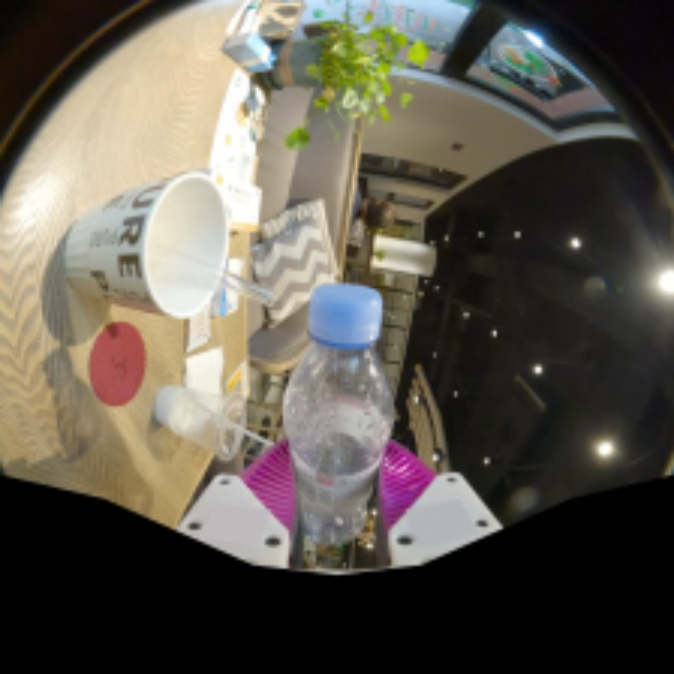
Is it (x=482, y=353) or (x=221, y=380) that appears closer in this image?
(x=221, y=380)

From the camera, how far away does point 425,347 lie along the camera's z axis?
20.304 ft

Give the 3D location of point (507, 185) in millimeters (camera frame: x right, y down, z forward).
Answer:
(1992, -1781, 2217)

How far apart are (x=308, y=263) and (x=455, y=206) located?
4065 mm

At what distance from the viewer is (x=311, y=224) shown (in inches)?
45.20

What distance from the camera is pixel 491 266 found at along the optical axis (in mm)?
3018

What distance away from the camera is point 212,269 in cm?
17.1

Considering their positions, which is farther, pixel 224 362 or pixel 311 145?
pixel 311 145

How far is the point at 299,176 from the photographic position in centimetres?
117.8

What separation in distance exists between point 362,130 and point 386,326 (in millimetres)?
5437

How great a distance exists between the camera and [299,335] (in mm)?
1289

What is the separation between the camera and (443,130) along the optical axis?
1.737 meters

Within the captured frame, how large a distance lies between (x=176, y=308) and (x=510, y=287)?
10.935 feet

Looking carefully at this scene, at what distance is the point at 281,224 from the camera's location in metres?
1.091

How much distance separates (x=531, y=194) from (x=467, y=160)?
0.887 metres

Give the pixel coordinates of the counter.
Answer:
(121, 121)

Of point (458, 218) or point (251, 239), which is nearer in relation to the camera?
point (251, 239)

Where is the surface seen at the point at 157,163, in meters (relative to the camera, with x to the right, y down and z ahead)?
(-0.195, -0.185, 0.181)
